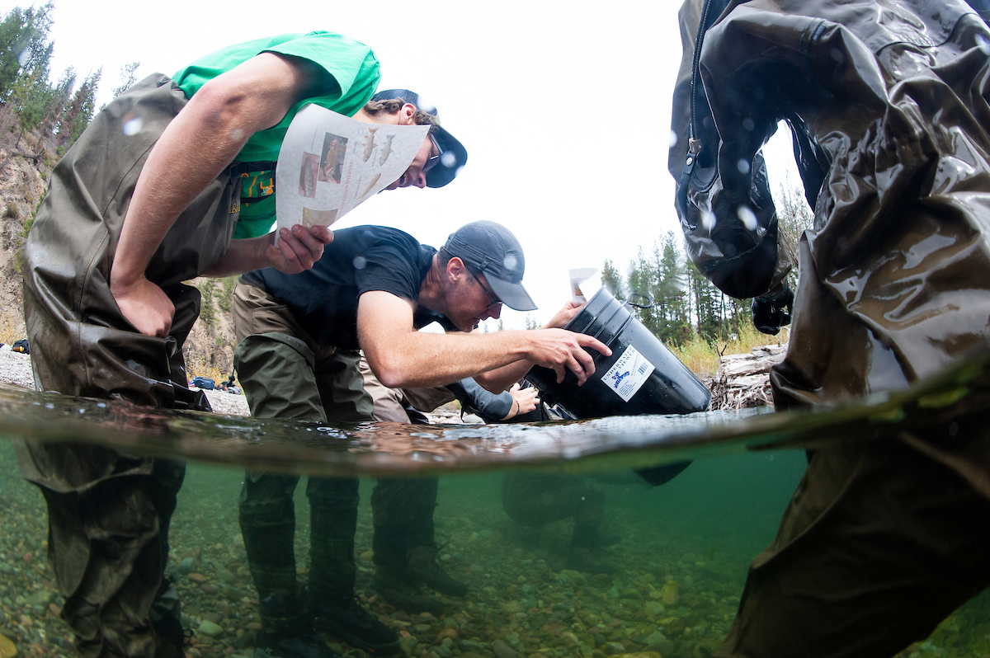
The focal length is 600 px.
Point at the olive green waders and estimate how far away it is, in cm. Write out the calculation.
Pixel: (269, 496)
Edge pixels: (275, 298), (305, 627)
Size in pixels = sqrt((305 - 275)^2 + (627 - 298)^2) = 330 px
Real size: about 94.1 cm
Depth = focal length * real size / size in pixels = 600 * 94.1 / 330 = 171.1 cm
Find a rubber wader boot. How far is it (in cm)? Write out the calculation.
Pixel: (403, 592)
Edge pixels: (374, 573), (440, 614)
Size in pixels = sqrt((440 - 374)^2 + (614 - 573)^2) = 78 px
Real size: about 21.0 cm
Depth = focal length * real size / size in pixels = 600 * 21.0 / 78 = 161.5 cm
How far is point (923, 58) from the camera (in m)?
1.69
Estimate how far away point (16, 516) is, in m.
1.77
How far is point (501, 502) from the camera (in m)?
1.70
